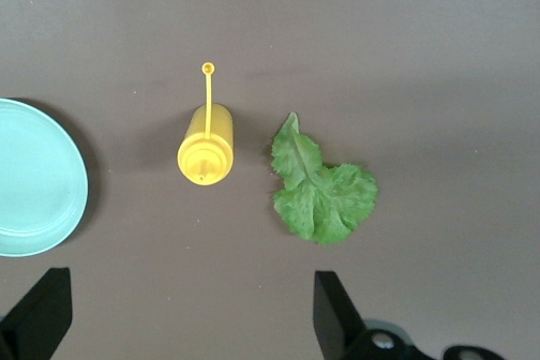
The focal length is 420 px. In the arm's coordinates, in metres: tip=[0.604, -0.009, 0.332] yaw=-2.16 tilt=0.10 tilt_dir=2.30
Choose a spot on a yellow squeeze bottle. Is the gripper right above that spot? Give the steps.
Yellow squeeze bottle: pixel (205, 153)
Going straight down, the gripper lands at: (213, 156)
Gap right in the image ≈ -0.007 m
Gap up in the image ≈ 0.003 m
Image right, in the arm's axes = (cos(yaw), sin(yaw)) = (cos(-2.16), sin(-2.16)) = (-0.556, -0.831)
Image up, in the arm's axes = (-sin(yaw), cos(yaw)) = (0.831, -0.556)
Move = gap right × image right + gap up × image up = -0.007 × (-0.556, -0.831) + 0.003 × (0.831, -0.556) = (0.006, 0.004) m
Goal = tip + move = (0.604, -0.009) + (0.006, 0.004) = (0.610, -0.005) m
Length of the move = √(0.006² + 0.004²) = 0.007 m
Lined up (within 0.02 m)? 0.007 < 0.02, so yes
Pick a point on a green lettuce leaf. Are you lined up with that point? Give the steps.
Green lettuce leaf: pixel (324, 201)
Going straight down, the gripper lands at: (213, 156)
Gap right in the image ≈ 0.127 m
Gap up in the image ≈ -0.098 m
Image right, in the arm's axes = (cos(yaw), sin(yaw)) = (cos(-2.16), sin(-2.16)) = (-0.556, -0.831)
Image up, in the arm's axes = (-sin(yaw), cos(yaw)) = (0.831, -0.556)
Move = gap right × image right + gap up × image up = 0.127 × (-0.556, -0.831) + (-0.098) × (0.831, -0.556) = (-0.152, -0.051) m
Goal = tip + move = (0.604, -0.009) + (-0.152, -0.051) = (0.452, -0.060) m
Length of the move = √((-0.152)² + (-0.051)²) = 0.160 m
Lined up (within 0.02 m)? 0.160 ≥ 0.02, so no
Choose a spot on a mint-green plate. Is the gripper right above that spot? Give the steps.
Mint-green plate: pixel (4, 176)
Going straight down, the gripper lands at: (213, 156)
Gap right in the image ≈ -0.261 m
Gap up in the image ≈ -0.065 m
Image right, in the arm's axes = (cos(yaw), sin(yaw)) = (cos(-2.16), sin(-2.16)) = (-0.556, -0.831)
Image up, in the arm's axes = (-sin(yaw), cos(yaw)) = (0.831, -0.556)
Move = gap right × image right + gap up × image up = -0.261 × (-0.556, -0.831) + (-0.065) × (0.831, -0.556) = (0.091, 0.253) m
Goal = tip + move = (0.604, -0.009) + (0.091, 0.253) = (0.695, 0.244) m
Length of the move = √(0.091² + 0.253²) = 0.269 m
Lined up (within 0.02 m)? 0.269 ≥ 0.02, so no
